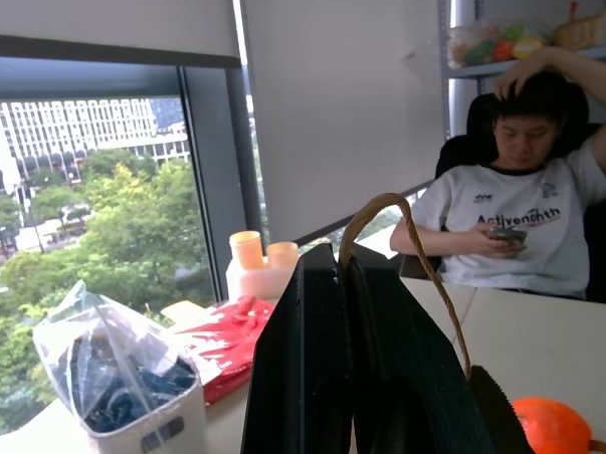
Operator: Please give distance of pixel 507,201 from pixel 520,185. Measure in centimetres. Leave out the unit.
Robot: 5.3
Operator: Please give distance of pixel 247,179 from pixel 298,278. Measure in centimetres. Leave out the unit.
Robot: 99.0
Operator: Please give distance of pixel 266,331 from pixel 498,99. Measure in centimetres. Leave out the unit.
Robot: 105.7
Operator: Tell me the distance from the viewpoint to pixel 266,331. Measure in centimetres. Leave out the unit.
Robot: 7.1
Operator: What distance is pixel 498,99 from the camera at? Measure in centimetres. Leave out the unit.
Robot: 95.5
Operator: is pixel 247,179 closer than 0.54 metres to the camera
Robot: No.
